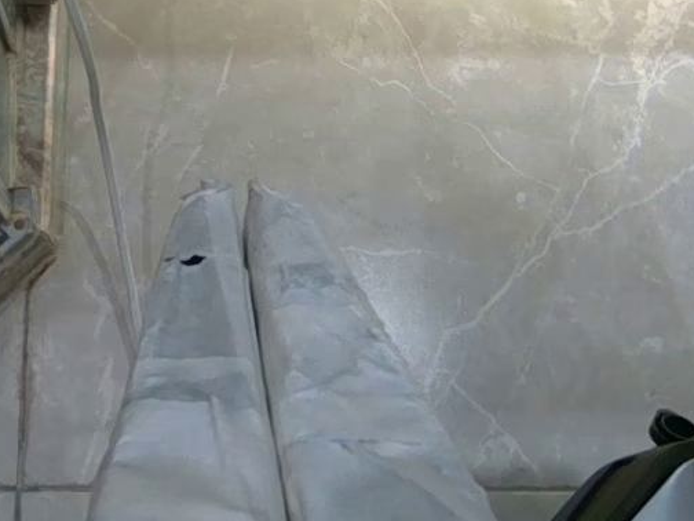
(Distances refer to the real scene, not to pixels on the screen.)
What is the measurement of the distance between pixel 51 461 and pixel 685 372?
41.5 cm

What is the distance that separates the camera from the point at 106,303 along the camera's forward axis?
22.51 inches

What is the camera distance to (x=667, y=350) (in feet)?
2.115

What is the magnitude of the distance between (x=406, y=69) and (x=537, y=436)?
0.267 metres

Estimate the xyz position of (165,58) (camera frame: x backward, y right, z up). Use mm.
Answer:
(-629, -132, 145)

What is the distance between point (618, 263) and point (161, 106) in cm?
33.0

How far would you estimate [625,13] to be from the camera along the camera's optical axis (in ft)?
2.340

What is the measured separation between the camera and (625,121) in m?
0.687

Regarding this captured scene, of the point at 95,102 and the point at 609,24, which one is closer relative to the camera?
the point at 95,102

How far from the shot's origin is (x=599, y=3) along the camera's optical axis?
711mm

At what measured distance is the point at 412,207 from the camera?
25.06 inches

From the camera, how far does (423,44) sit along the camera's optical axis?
674 millimetres

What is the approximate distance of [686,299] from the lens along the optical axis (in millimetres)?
658

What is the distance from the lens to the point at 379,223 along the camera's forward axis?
0.628m

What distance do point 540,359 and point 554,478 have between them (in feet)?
0.250

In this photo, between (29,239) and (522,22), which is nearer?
(29,239)

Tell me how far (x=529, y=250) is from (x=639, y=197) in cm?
8.9

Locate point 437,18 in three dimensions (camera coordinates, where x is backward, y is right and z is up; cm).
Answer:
(-68.2, 6.0, 17.7)

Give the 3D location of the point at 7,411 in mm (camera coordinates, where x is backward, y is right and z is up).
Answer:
(-536, -216, -96)

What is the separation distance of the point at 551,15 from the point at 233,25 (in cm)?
23.4

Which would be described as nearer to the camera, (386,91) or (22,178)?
(22,178)
